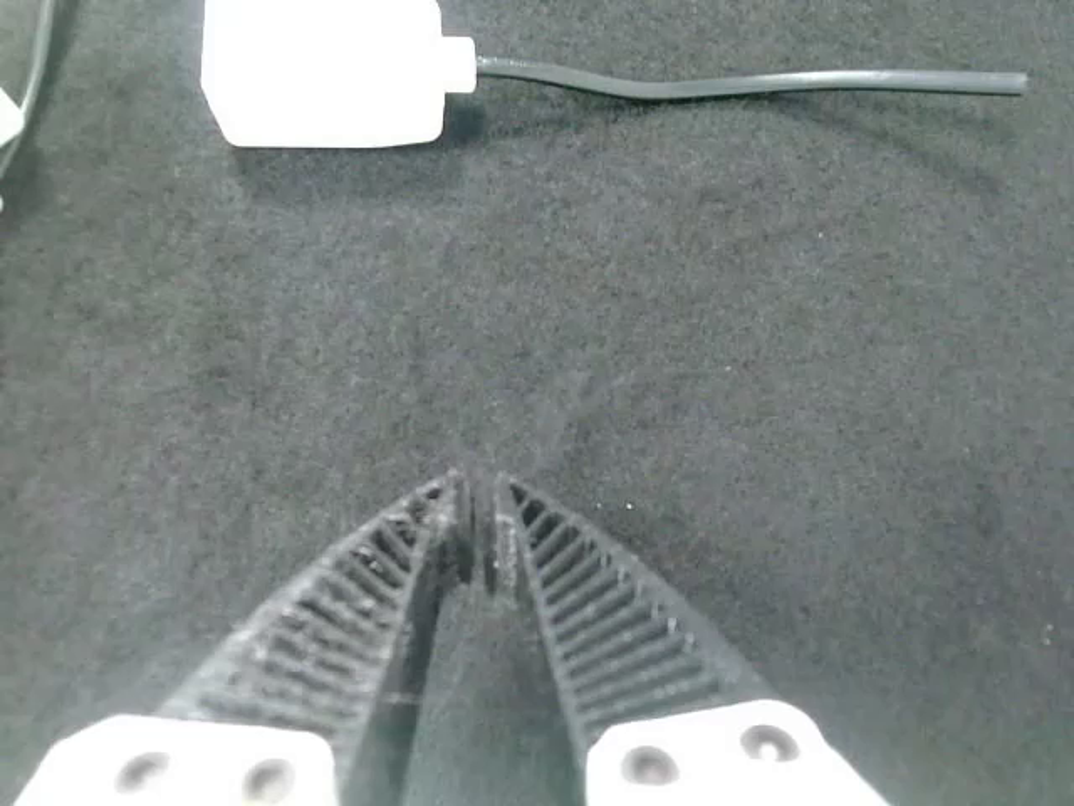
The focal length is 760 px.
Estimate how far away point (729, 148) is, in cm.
18.4
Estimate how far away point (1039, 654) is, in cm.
15.7
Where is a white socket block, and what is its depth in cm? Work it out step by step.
Pixel: (299, 74)
Edges: (202, 73), (475, 73)
Size in the image = 475 − 202 = 273 px
Actual size ≈ 5.5 cm
Depth = focal length × actual size / size in the image = 760 × 5.5 / 273 = 15.3 cm
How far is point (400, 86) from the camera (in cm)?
15.5
